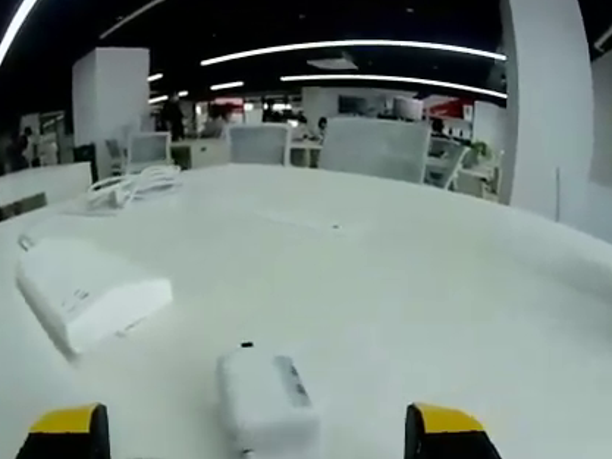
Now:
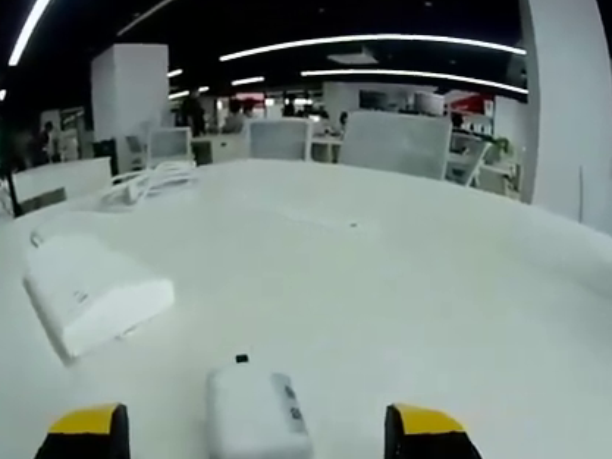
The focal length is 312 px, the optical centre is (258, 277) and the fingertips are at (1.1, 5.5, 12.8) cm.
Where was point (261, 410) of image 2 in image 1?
[268, 388]
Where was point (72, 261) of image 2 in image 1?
[65, 263]
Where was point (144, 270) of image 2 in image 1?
[138, 269]
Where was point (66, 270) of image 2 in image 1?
[60, 271]
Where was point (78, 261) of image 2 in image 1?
[74, 262]
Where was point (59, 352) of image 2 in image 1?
[61, 349]
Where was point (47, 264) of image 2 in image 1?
[39, 266]
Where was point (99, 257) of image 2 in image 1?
[91, 258]
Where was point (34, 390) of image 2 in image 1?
[34, 387]
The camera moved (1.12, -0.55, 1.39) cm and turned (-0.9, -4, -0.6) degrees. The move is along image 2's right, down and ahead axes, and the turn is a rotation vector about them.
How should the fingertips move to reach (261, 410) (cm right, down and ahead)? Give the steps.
In image 1: (268, 388)
Lens distortion: small
Corrected for the turn = (268, 388) rotated by (0.9, 4, 0.6) degrees = (289, 383)
Parallax in x = 289 - 261 = 28 px
Pixels from centre = 289 - 258 = 31 px
Depth = (focal length * move right - pixels from centre * move ahead) / parallax = (312 * 1.12 - 31 * 1.39) / 28 = (349.44 - 43.09) / 28 = 306.35 / 28 = 10.9 cm
Right of the camera: about 0.1 cm
Down from the camera: about 5.0 cm
From the fingertips = (right, down, depth) - fingertips = (0.1, 5.0, 10.9) - (1.1, 5.5, 12.8) = (-1.0, -0.5, -1.9) cm
Would closing now pinch that exact spot? yes
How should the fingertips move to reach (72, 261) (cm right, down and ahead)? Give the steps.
In image 1: (65, 263)
Lens distortion: too large to triangulate
Depth by eye: about 24.9 cm
Right of the camera: about -17.1 cm
Down from the camera: about -1.4 cm
From the fingertips = (right, down, depth) - fingertips = (-17.1, -1.4, 24.9) - (1.1, 5.5, 12.8) = (-18.2, -6.9, 12.1) cm
Would closing now pinch that exact spot? no
